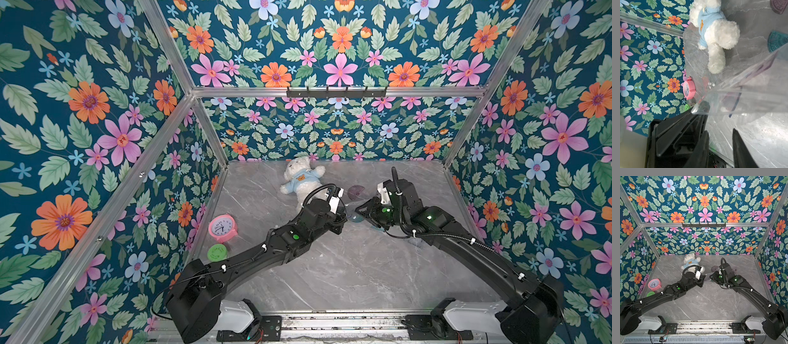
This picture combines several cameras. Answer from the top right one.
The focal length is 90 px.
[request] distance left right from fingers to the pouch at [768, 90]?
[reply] Approximately 14.5 cm to the right.
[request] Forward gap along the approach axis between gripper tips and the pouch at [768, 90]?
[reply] 17.6 cm.
